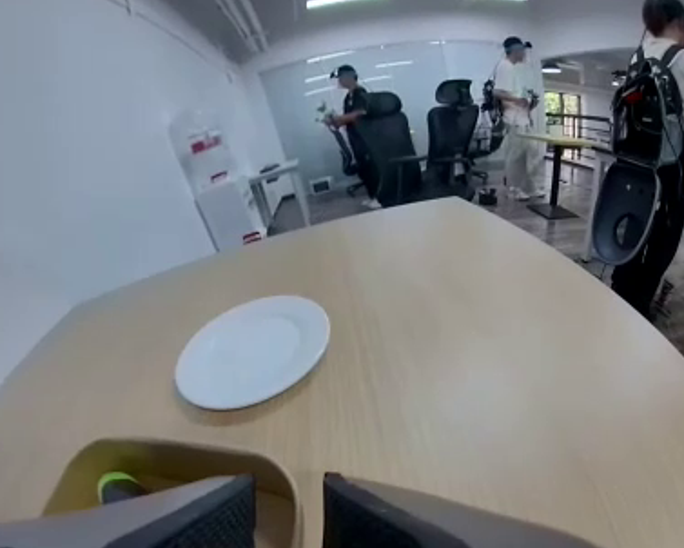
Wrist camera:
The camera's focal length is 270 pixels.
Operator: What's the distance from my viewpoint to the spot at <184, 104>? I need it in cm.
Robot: Around 159.3 centimetres
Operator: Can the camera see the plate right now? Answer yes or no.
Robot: Yes
